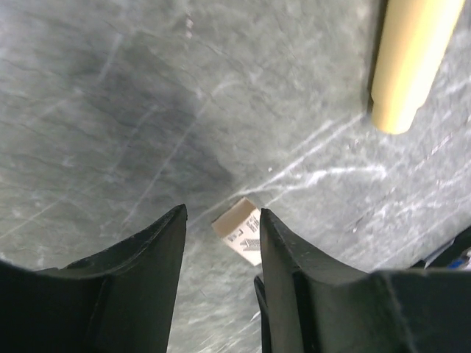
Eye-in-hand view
Forward distance along the approach axis, fingertips to the tan staple box at pixel <239, 234>? Give it in cm.

1.2 centimeters.

16 centimeters forward along the gripper axis — would that still leave it short of the wooden handle at pixel <408, 66>?
A) Yes
B) No

B) No

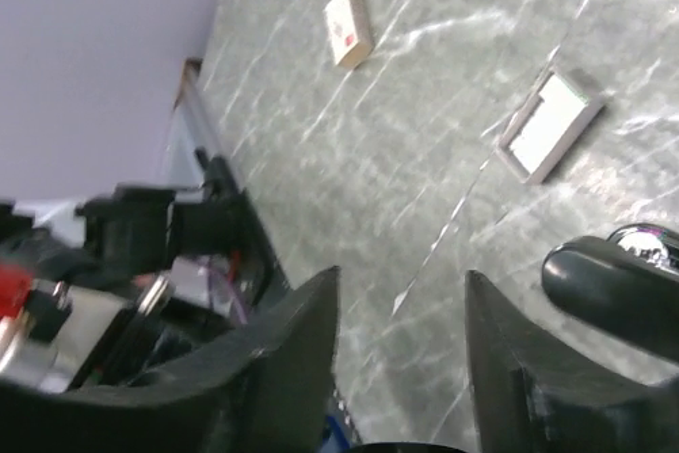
Forward distance along the approach axis, fingertips to the beige card at pixel <346, 27>?
A) 16.8 centimeters
B) 28.9 centimeters

B) 28.9 centimeters

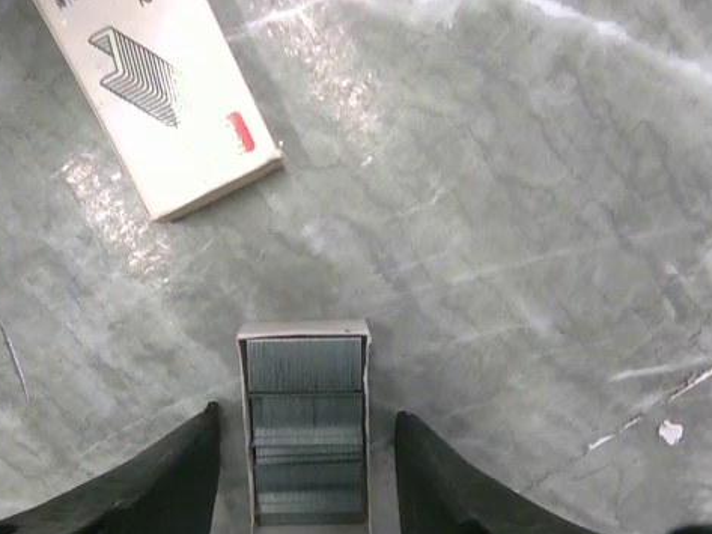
Forward distance along the approach axis, fingertips to the white tray at pixel <303, 330>? Give it in cm.

0.9 centimeters.

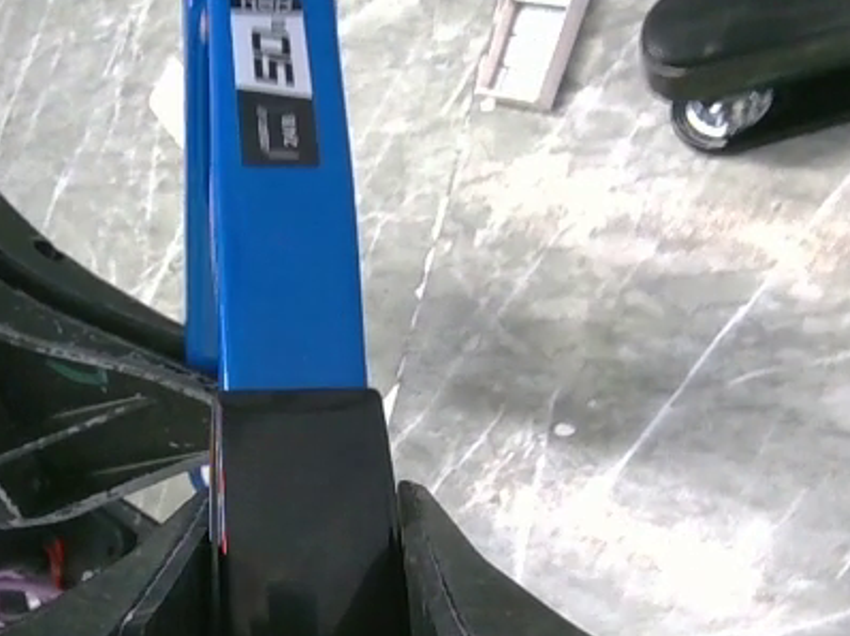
Forward distance along the approach axis, fingertips to the small pale rectangular block at pixel <543, 33>?
A) 24.9 centimeters
B) 48.1 centimeters

A) 24.9 centimeters

